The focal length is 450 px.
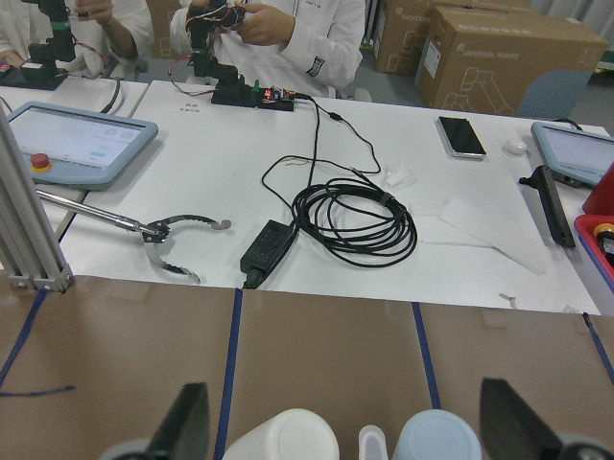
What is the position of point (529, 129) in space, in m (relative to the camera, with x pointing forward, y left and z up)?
(1.129, -0.557, 0.254)

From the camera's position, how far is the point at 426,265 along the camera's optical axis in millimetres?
761

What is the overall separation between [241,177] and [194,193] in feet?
0.33

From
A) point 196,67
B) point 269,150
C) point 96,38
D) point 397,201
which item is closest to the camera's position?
point 397,201

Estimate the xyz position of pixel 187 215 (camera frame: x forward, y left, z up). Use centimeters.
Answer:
(76.7, 20.9, 2.6)

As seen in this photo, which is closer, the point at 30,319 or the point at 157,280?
the point at 30,319

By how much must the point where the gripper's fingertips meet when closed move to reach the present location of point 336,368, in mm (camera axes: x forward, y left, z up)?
(366, -20, -106)

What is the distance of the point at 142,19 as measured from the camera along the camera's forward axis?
1386 mm

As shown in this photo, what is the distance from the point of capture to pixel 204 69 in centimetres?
103.8

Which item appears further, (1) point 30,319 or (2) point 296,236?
(2) point 296,236

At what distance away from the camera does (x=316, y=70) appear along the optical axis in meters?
1.29

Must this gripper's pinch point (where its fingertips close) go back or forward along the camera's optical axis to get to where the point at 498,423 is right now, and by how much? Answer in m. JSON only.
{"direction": "back", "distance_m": 0.029}

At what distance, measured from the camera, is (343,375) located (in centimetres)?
52.1

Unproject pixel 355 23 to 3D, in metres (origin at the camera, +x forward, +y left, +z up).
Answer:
(1.356, -0.141, 0.629)

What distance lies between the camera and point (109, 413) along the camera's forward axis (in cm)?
46.3

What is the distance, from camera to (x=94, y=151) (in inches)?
32.80

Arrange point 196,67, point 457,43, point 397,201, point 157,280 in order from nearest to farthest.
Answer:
point 157,280 < point 397,201 < point 196,67 < point 457,43

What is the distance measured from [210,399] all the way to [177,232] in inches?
13.45

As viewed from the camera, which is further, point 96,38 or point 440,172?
point 96,38

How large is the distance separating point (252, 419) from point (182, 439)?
0.39m

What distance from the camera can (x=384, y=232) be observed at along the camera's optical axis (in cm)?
78.9

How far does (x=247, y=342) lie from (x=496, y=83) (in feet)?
8.26

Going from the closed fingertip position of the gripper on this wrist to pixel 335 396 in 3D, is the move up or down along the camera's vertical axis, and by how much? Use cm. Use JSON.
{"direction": "down", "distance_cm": 13.0}

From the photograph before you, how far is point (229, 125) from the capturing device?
100.3 cm

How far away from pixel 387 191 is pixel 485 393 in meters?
0.77

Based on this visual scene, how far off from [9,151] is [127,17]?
1131 mm

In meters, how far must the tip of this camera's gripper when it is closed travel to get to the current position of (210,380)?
0.38
